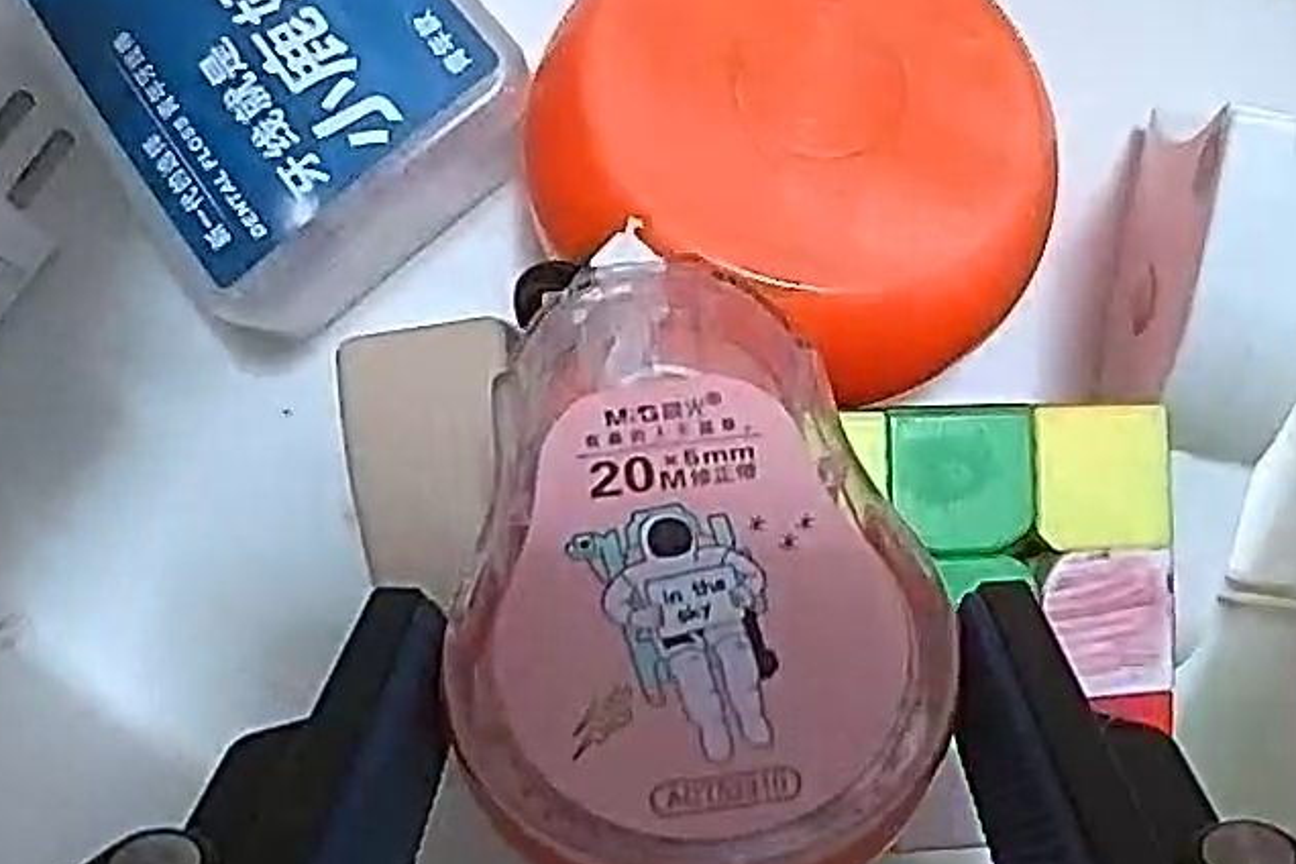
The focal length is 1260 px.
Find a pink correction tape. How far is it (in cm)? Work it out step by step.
Location: (704, 651)
Edges: (480, 552), (954, 645)
Size in the image = √((954 - 480)² + (645 - 552)²) = 483 px
Real size ≈ 4.3 cm
Depth = focal length · real size / size in the image = 1260 · 4.3 / 483 = 11.2 cm
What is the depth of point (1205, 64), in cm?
21.1
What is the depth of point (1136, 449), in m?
0.14
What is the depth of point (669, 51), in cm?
16.4
